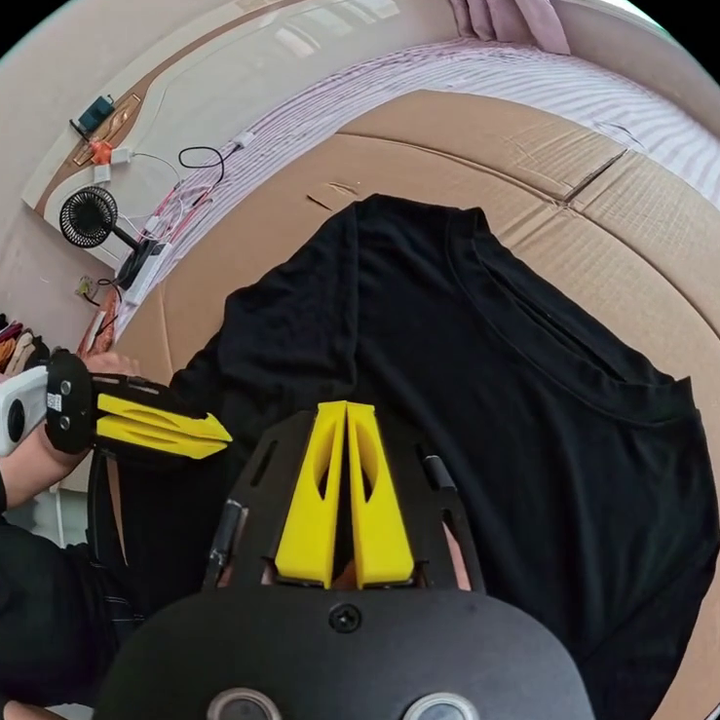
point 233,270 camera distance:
41 cm
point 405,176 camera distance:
36 cm
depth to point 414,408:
20 cm
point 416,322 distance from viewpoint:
24 cm
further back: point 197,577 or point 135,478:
point 135,478
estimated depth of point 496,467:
17 cm
